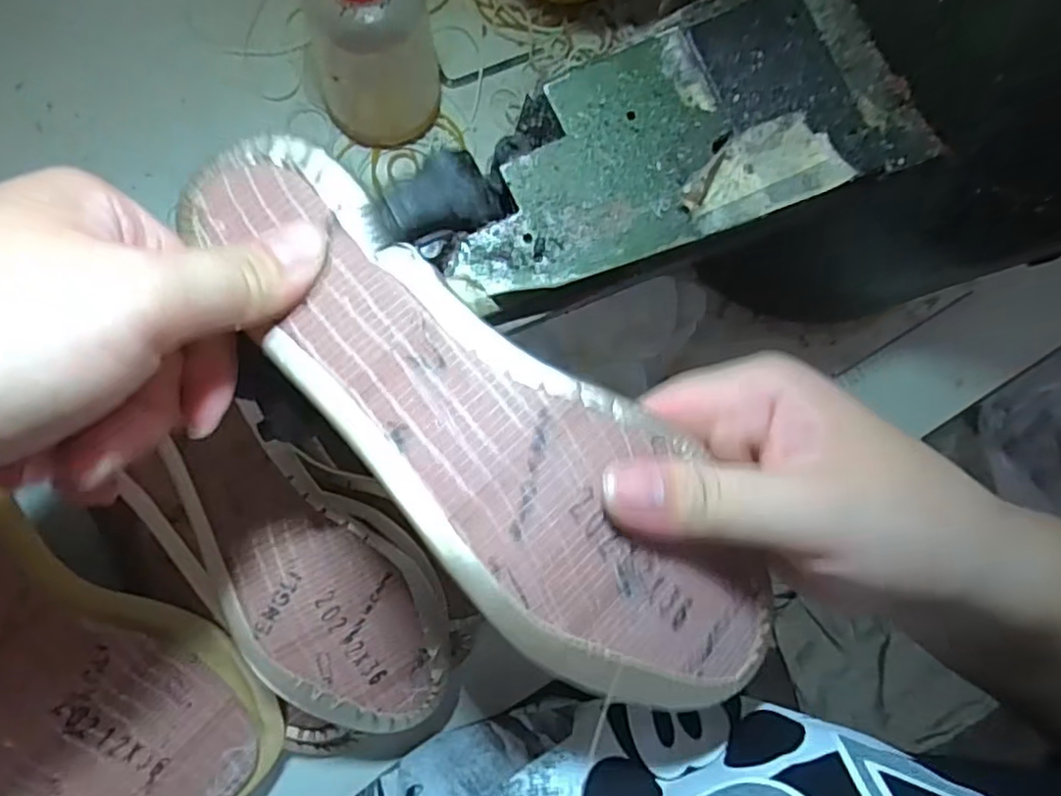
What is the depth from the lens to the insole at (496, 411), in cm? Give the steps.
Edge pixels: (217, 158), (746, 686)
Real size across the view: about 21.9 cm
Size in the image = sqrt((746 - 217)^2 + (686 - 158)^2) = 747 px
Focal length: about 670 px
Distance = focal length * real size / size in the image = 670 * 21.9 / 747 = 19.6 cm
